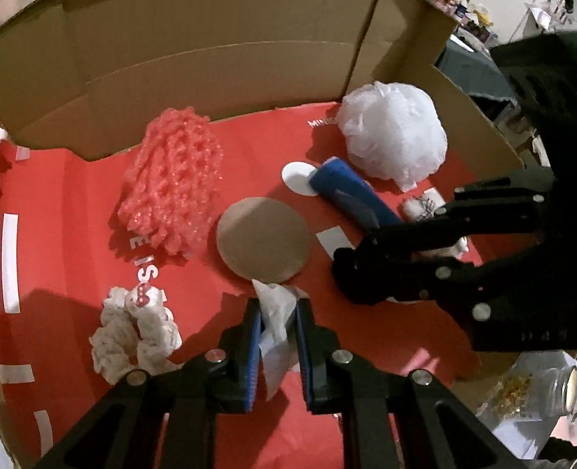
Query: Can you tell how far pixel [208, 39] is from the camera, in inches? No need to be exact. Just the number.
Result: 5
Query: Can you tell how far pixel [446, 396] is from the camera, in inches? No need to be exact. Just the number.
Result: 2
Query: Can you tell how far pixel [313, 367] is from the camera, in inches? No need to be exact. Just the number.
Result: 3
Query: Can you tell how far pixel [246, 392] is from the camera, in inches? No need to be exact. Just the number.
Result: 3
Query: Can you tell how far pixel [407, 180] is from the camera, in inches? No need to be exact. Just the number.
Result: 7
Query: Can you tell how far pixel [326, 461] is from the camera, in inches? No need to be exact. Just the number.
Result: 4
